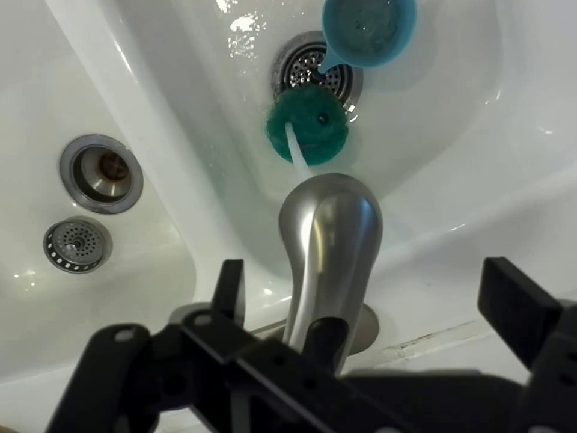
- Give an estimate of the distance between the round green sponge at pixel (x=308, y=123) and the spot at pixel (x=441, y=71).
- Roughly 17.2 cm
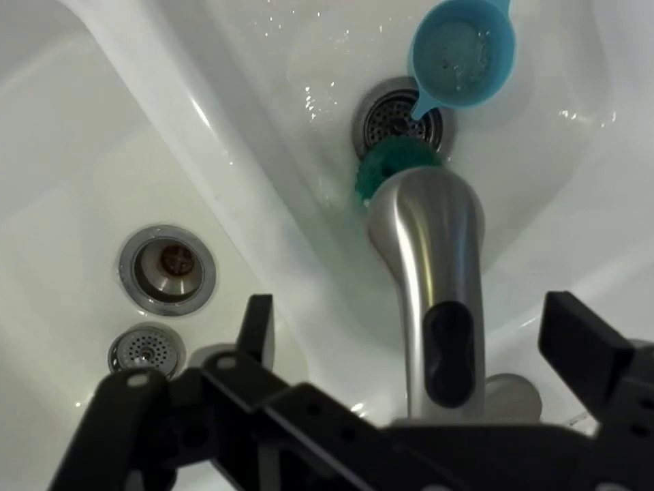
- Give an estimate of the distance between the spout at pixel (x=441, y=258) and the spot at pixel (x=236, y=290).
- Roughly 42.2 cm
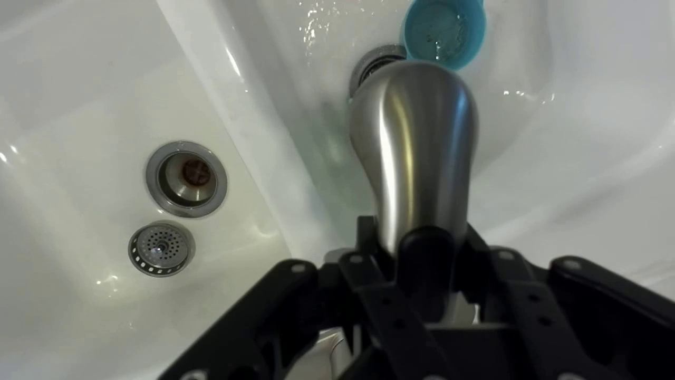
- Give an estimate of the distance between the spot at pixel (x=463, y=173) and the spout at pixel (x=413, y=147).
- Roughly 2.2 cm
